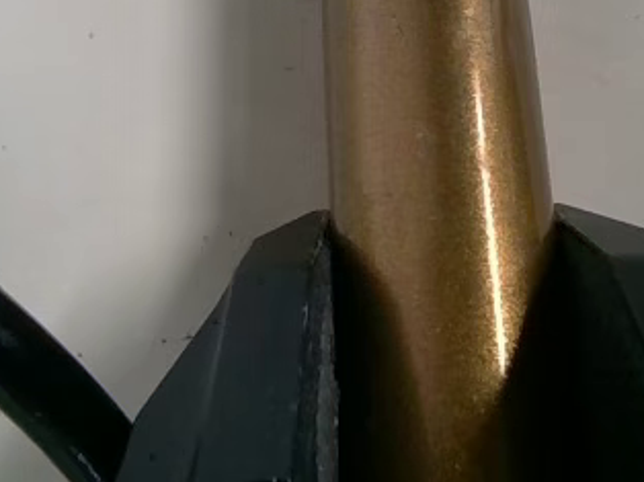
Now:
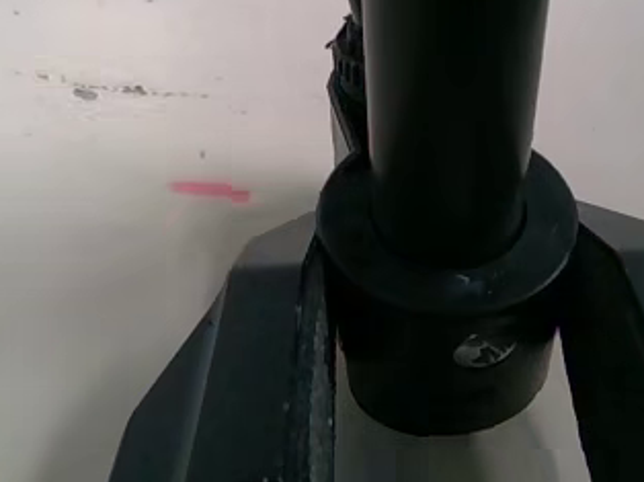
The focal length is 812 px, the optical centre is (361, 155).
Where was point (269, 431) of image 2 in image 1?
on the gripper
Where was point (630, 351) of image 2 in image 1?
on the gripper
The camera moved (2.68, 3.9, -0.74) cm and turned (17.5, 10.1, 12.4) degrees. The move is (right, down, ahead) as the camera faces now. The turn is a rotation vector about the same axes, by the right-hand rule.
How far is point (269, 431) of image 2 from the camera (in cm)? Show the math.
Match in image 1: it moves with the camera, so can't triangulate
Estimated depth ≈ 6.0 cm
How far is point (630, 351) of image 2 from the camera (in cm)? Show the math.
Match in image 1: it moves with the camera, so can't triangulate
Estimated depth ≈ 6.9 cm
